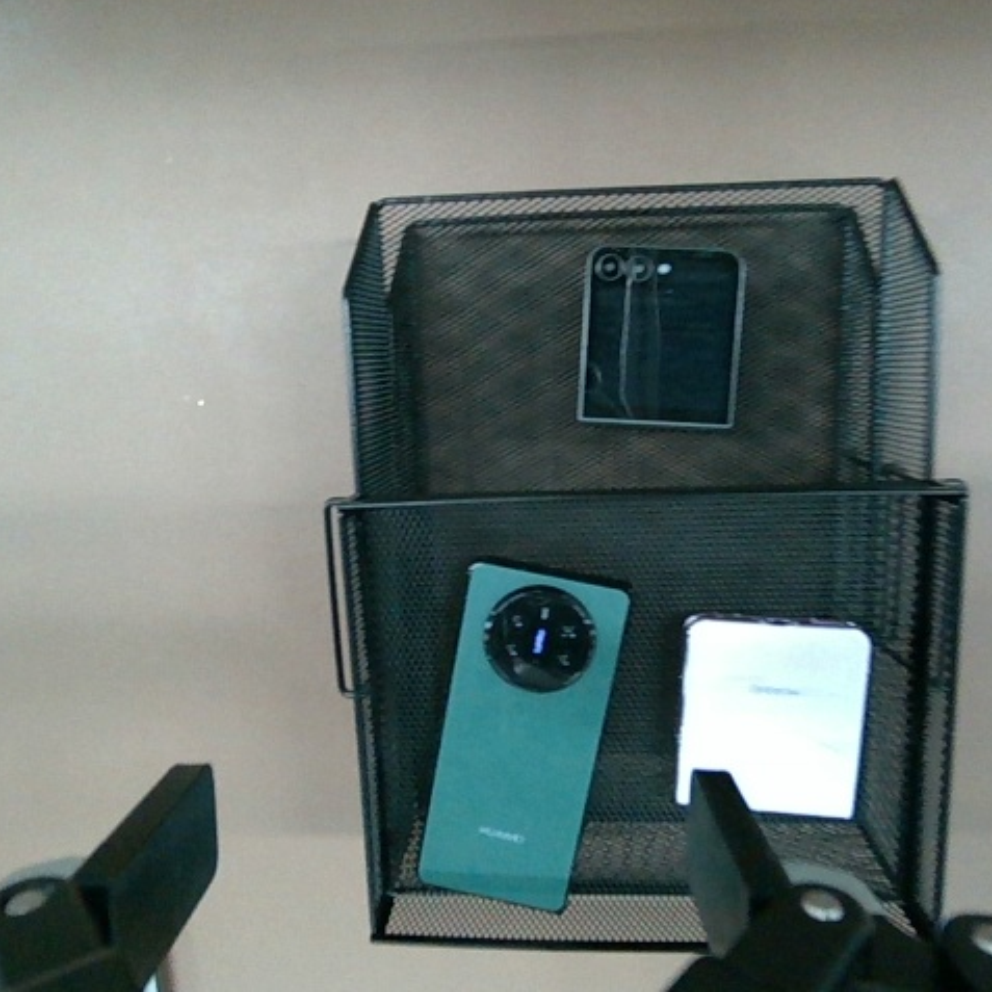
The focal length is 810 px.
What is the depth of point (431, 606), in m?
0.47
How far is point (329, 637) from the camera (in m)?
0.49
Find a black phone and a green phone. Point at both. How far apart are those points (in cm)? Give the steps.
Black phone: pixel (662, 315), depth ≈ 37.2 cm
Green phone: pixel (541, 637), depth ≈ 34.5 cm
Offset across the image ≈ 15.5 cm
Depth offset = 37.2 − 34.5 = 2.7 cm
Distance = √(offset across the image² + depth offset²) = √(15.5² + 2.7²) = 15.7 cm
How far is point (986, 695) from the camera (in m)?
0.47
